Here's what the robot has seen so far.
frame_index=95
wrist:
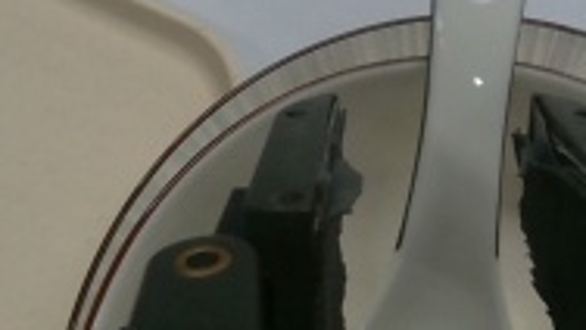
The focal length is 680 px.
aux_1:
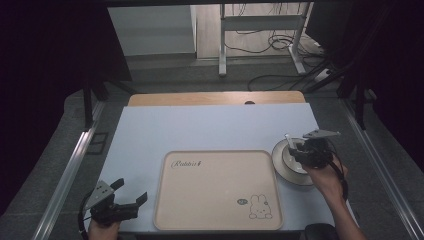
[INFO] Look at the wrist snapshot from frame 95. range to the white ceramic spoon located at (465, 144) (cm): 10
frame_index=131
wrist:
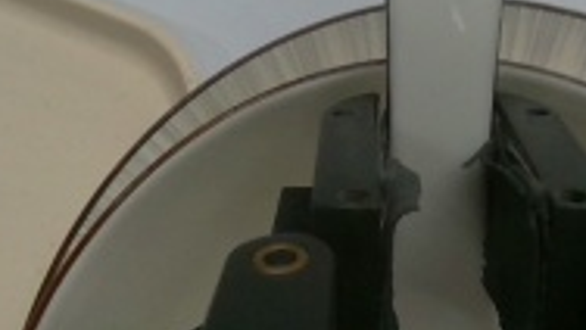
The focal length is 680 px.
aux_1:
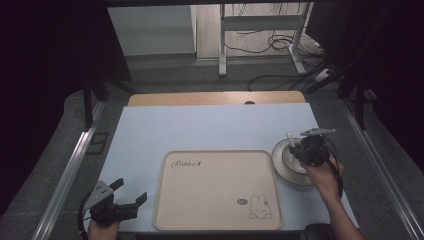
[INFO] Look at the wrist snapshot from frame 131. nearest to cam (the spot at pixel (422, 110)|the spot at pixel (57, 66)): spot at pixel (422, 110)
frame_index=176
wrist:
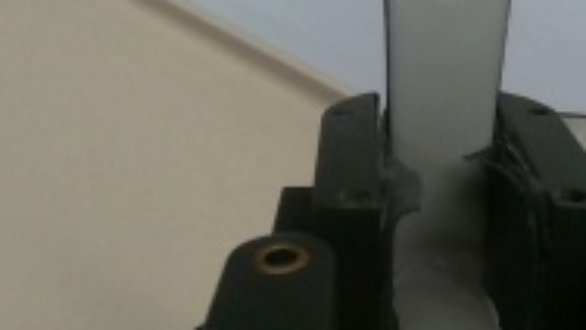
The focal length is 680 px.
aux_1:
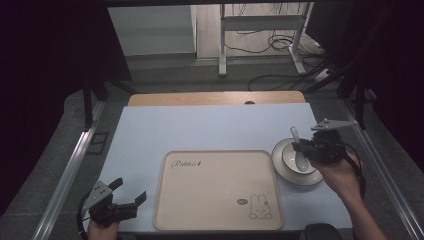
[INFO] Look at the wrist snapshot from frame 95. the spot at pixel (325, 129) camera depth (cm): 9
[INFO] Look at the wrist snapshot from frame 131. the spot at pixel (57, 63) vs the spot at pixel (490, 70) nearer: spot at pixel (490, 70)
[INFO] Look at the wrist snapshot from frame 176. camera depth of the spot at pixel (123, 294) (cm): 27
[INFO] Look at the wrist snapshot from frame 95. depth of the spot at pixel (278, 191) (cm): 8
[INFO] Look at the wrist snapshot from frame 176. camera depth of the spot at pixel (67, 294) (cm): 27
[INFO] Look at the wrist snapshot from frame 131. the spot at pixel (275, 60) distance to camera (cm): 15
